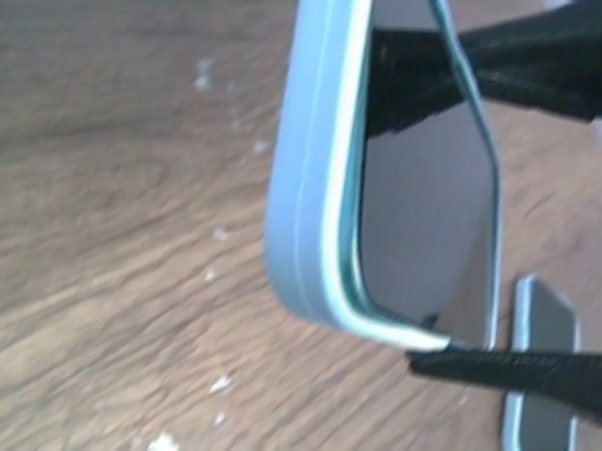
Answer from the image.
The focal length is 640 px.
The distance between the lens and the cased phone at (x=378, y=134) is 11 centimetres.
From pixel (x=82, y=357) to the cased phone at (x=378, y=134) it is 20 centimetres.
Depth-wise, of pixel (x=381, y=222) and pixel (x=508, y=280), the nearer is pixel (x=381, y=222).
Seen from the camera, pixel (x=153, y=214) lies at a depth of 31 centimetres.
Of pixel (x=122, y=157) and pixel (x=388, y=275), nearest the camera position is pixel (x=388, y=275).
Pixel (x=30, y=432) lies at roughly 25 centimetres from the camera.
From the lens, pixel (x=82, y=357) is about 27 centimetres away.
